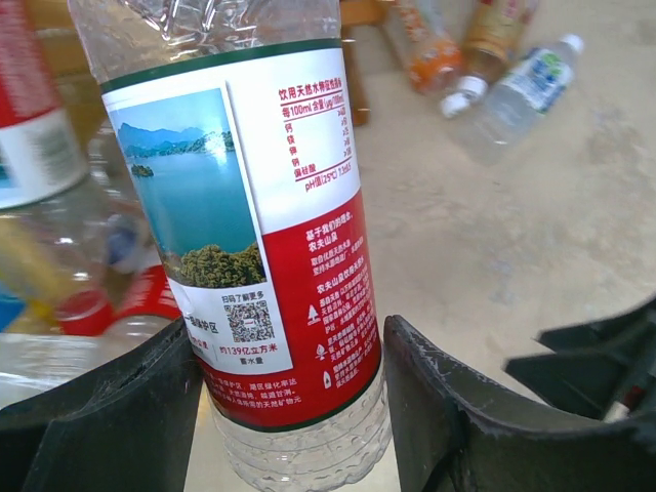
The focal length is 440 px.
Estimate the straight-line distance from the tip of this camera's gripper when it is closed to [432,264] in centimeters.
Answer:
41.0

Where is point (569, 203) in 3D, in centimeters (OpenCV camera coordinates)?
(31.0, -5.4, 57.0)

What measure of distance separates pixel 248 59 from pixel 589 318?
592 millimetres

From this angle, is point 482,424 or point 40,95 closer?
point 482,424

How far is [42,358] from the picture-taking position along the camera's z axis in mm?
183

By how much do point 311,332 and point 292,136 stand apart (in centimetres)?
4.6

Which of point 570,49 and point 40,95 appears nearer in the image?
point 40,95

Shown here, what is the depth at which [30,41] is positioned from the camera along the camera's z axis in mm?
197

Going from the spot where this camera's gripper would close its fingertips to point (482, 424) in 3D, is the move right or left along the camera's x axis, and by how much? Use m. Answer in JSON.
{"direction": "right", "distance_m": 0.032}

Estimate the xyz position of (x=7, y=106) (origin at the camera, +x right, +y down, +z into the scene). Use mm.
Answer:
(-141, -62, 190)

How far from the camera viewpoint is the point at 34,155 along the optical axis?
20.3 centimetres

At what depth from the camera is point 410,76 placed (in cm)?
54.1

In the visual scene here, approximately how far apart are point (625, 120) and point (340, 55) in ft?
2.138

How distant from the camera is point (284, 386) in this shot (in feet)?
0.358

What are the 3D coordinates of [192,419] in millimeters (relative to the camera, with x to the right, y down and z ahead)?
(-36, 46, 115)

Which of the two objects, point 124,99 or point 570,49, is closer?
point 124,99

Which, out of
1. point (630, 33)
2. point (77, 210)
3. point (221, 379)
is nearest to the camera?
point (221, 379)

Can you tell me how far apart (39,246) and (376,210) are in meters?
0.379

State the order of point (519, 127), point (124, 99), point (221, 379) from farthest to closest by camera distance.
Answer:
point (519, 127)
point (221, 379)
point (124, 99)

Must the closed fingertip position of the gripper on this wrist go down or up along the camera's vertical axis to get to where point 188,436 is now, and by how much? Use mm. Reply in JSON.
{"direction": "down", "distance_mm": 24}

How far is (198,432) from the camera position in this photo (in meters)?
0.473

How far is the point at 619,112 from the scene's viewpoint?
601 millimetres

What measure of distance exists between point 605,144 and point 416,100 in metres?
0.262

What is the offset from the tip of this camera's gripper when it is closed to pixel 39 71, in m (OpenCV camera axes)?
(-0.124, -0.107, 0.054)

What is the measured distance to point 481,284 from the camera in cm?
53.9

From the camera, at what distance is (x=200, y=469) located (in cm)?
46.7

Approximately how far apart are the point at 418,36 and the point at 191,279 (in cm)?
50.3
